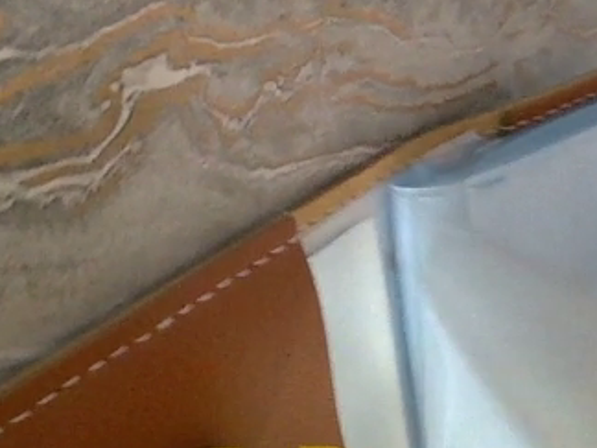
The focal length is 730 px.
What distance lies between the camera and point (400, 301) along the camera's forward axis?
11.2 centimetres

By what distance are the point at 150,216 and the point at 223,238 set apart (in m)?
0.012

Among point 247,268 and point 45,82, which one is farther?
point 247,268

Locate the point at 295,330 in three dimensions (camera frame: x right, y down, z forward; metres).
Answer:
(-0.001, 0.014, 0.096)

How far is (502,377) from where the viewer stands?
0.115 m

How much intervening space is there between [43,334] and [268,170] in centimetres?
3.4

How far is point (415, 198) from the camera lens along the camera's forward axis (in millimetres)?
105

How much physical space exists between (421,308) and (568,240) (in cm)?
3.0

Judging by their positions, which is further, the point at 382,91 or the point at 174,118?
the point at 382,91

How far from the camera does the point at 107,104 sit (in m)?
0.074

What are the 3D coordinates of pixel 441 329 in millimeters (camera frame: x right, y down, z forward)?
(22, 16, 112)

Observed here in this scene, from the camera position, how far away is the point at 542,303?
0.386 feet

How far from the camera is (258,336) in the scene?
0.301ft

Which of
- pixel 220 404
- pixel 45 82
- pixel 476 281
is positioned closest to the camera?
pixel 45 82

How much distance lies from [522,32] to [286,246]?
0.066 metres

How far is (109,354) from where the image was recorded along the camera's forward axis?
0.256 ft

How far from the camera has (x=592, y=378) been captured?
0.394 ft

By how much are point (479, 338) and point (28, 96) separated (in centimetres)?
7.6

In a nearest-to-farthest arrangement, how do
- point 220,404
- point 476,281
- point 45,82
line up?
point 45,82
point 220,404
point 476,281

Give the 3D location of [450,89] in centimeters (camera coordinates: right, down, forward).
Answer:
(2.4, -2.2, 11.8)

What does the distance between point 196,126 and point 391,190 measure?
0.035m

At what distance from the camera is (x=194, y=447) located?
0.087 m
